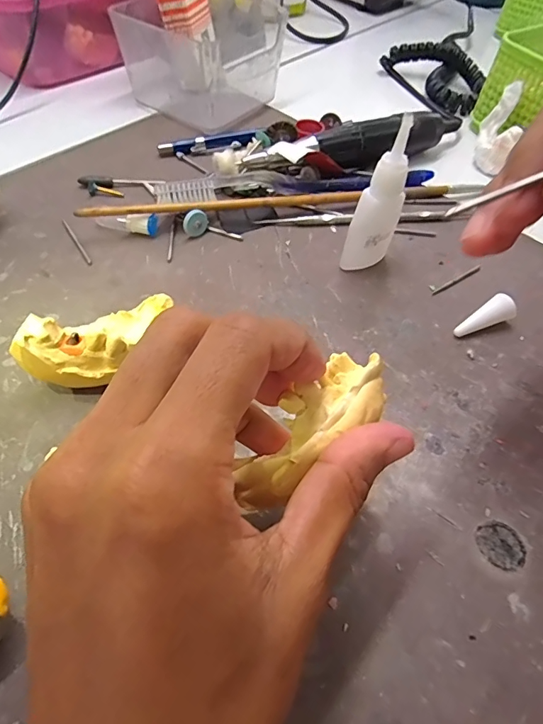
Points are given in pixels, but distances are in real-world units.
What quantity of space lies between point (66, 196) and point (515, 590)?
0.310 metres

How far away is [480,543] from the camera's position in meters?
0.174

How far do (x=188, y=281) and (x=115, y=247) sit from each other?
0.049 meters

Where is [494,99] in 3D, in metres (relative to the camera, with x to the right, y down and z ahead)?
(0.171, -0.202, 0.343)

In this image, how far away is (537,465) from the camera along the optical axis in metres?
0.196

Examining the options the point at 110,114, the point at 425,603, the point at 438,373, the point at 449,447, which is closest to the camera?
the point at 425,603

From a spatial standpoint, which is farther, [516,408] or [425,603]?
[516,408]

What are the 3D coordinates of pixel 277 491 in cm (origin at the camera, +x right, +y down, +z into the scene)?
(0.2, 4.1, 14.0)

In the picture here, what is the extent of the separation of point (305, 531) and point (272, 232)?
7.80 inches

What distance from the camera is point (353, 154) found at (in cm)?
30.5

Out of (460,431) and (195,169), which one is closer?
(460,431)

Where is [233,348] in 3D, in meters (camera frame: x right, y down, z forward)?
(-0.009, -0.003, 0.107)

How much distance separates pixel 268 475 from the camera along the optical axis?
0.140m

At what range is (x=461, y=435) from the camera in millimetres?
201

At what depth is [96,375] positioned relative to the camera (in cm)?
19.0

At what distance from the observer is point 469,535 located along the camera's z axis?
0.575ft

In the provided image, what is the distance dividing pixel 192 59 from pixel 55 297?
238mm

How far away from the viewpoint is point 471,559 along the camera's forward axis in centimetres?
17.0

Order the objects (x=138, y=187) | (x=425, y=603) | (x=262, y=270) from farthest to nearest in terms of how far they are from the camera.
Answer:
(x=138, y=187), (x=262, y=270), (x=425, y=603)

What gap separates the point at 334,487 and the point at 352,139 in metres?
0.260

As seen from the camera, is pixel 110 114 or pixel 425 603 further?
pixel 110 114

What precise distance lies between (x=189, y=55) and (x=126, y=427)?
0.351m

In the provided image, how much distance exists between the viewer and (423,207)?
30.0 cm
